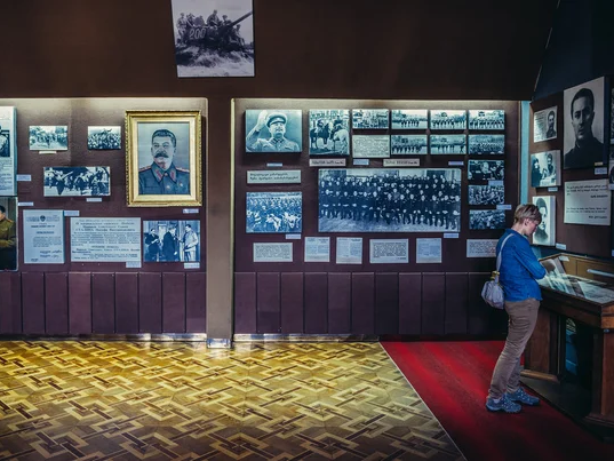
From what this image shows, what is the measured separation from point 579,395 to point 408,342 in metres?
2.24

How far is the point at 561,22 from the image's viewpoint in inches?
229

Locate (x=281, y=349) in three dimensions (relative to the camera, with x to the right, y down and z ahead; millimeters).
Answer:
(-312, 1467, 6296)

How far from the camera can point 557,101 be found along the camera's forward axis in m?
5.75

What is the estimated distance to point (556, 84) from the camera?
19.4 ft

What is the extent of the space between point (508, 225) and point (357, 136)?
2.32 m

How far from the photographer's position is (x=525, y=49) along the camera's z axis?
618cm

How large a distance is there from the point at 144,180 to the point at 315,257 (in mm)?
2415

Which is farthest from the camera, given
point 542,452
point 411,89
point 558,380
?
point 411,89

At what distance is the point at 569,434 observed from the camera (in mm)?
4000

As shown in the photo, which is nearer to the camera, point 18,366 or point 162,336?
point 18,366

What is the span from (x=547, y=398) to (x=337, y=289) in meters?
2.75

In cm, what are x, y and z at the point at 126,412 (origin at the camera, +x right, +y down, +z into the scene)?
(-153, 154, 429)

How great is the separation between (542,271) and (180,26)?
4631 millimetres

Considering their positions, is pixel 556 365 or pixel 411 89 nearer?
pixel 556 365

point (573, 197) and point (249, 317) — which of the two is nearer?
point (573, 197)

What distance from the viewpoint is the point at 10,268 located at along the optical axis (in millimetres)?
6575

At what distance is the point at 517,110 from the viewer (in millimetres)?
6748

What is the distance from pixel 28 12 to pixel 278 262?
4.14 meters

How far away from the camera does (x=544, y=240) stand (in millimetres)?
5888

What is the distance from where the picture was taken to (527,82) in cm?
642

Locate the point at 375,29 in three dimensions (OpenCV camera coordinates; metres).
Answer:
(0.80, -2.34, 5.96)

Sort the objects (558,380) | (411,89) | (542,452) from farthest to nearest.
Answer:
(411,89) → (558,380) → (542,452)
